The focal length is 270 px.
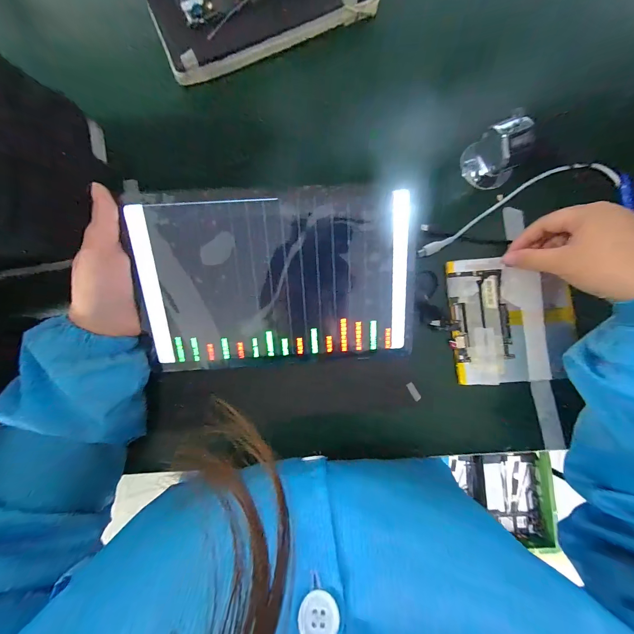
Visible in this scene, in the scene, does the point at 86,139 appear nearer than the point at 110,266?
No

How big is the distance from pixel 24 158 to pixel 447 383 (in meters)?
0.420

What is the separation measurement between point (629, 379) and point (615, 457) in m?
0.070

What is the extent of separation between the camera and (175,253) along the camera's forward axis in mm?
223

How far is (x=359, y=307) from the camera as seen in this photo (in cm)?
24.2

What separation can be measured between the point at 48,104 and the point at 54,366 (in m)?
0.233

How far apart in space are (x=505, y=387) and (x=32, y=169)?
468mm

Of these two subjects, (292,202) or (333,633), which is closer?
(333,633)

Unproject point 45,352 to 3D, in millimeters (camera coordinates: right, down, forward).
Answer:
(-201, 27, 201)

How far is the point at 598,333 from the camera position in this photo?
227 millimetres

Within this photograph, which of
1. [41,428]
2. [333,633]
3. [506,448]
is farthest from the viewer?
[506,448]

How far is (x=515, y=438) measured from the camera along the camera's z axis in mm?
271

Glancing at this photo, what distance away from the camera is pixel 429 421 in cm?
26.9

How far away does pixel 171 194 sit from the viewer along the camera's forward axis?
0.207 meters

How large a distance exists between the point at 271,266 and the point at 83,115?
259 mm

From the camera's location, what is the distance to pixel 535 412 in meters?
0.274

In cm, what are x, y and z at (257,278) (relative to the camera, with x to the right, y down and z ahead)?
(-5.0, -3.3, 23.0)

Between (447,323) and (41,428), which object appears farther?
(447,323)

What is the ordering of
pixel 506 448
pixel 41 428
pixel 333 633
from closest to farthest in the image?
pixel 333 633 < pixel 41 428 < pixel 506 448

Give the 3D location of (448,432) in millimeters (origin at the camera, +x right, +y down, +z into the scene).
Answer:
(131, 114, 270)

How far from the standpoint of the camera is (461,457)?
76.5 cm

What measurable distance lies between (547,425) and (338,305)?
246 mm

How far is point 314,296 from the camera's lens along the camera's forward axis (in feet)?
0.782
